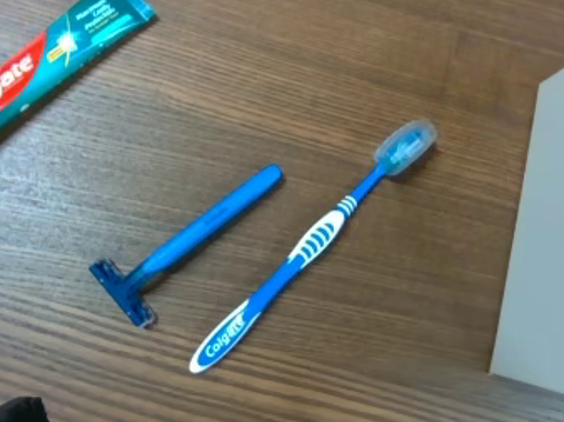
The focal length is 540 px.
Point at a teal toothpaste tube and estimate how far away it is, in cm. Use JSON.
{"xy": [112, 12], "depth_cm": 29.6}
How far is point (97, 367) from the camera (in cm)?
28.2
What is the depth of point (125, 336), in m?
0.286
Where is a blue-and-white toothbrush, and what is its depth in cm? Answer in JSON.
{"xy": [412, 139], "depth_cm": 30.4}
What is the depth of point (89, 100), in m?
0.297
